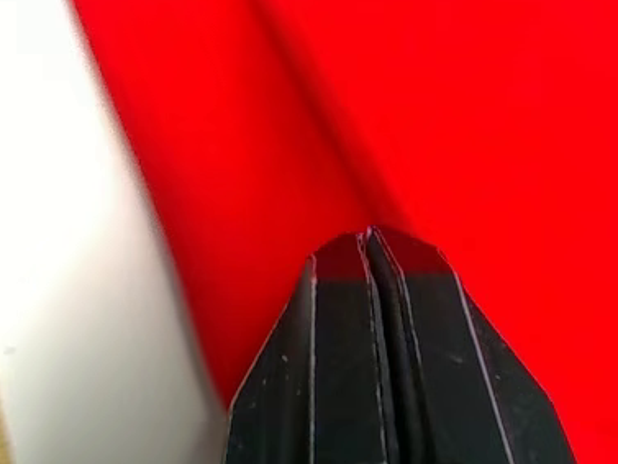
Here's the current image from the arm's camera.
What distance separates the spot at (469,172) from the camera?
Depth: 11.1 cm.
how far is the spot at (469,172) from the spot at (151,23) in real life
My estimate is 6.6 cm.
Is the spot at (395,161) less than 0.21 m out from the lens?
yes
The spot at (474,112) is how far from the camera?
Around 11.5 cm.
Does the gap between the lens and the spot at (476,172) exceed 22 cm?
no
